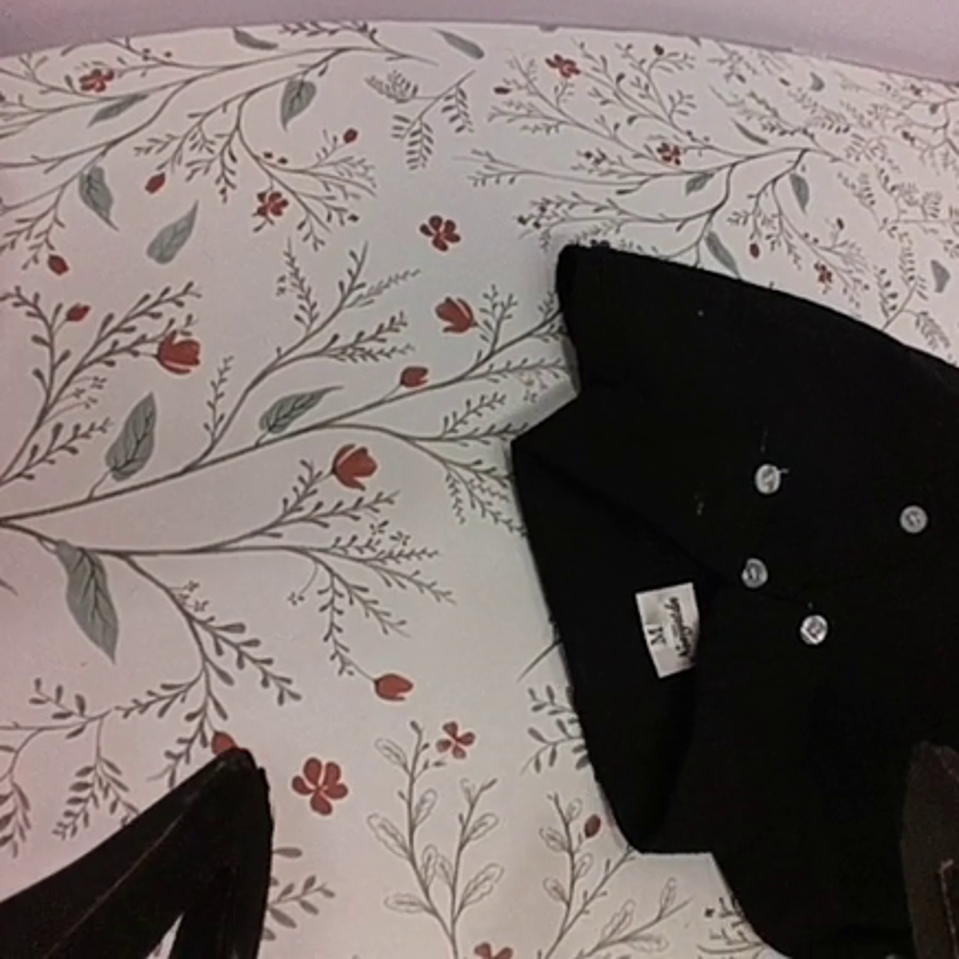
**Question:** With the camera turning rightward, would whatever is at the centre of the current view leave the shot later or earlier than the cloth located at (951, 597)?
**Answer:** earlier

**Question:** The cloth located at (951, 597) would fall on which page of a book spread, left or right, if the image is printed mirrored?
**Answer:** left

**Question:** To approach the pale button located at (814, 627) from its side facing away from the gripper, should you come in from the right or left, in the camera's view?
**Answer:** right

